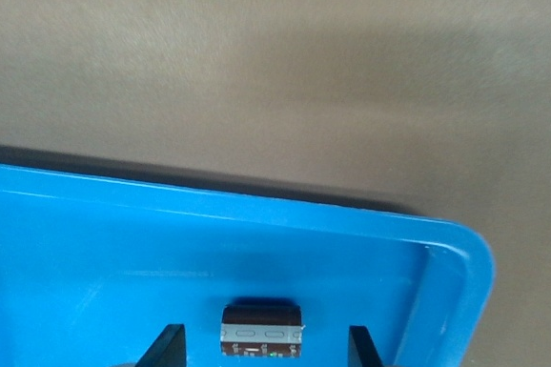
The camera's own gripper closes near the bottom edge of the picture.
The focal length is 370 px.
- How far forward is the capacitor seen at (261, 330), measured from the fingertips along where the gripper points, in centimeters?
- 3.7 cm
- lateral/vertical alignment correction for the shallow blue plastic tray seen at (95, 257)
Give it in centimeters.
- left: 10.5 cm, up: 3.1 cm
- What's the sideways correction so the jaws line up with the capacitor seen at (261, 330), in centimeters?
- left: 0.5 cm
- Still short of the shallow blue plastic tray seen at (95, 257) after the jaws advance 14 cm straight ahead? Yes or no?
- no
